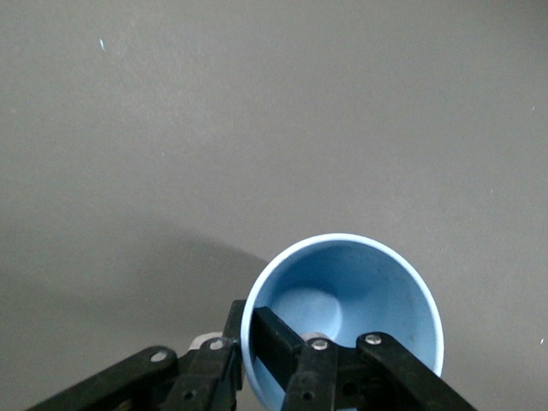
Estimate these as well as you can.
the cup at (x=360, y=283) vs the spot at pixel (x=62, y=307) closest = the cup at (x=360, y=283)
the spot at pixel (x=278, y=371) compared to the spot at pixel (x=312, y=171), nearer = the spot at pixel (x=278, y=371)
